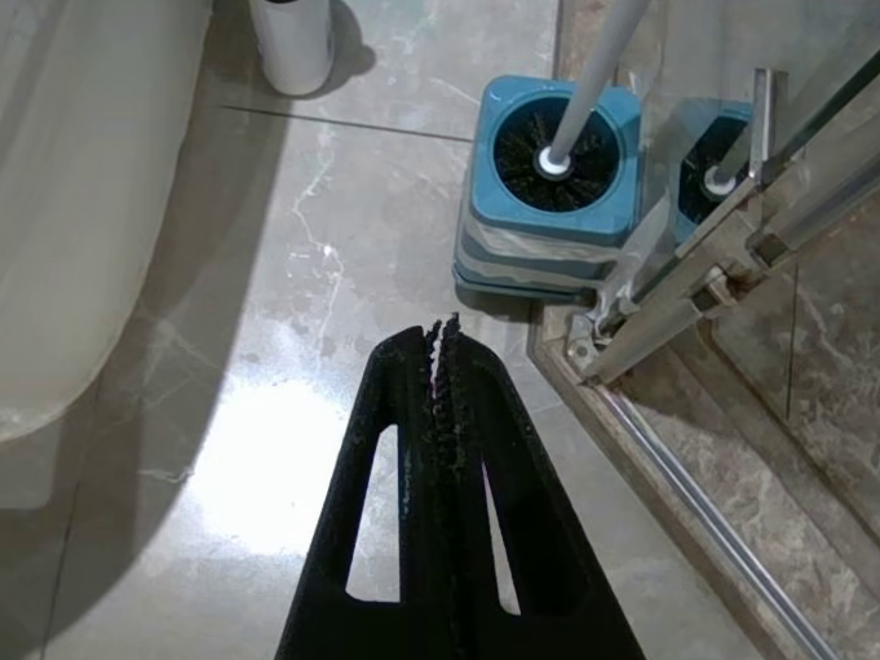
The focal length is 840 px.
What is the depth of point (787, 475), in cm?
61.6
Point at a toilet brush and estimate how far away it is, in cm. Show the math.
Location: (548, 211)
Endpoints: (485, 94), (640, 122)
Span in the image = √((640 − 485)² + (122 − 94)²) = 158 px
True span ≈ 9.7 cm
Distance from the camera = focal length × true span ÷ span in the image = 840 × 9.7 ÷ 158 = 51.6 cm
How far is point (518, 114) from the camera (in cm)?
52.9
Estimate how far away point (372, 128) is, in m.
0.709
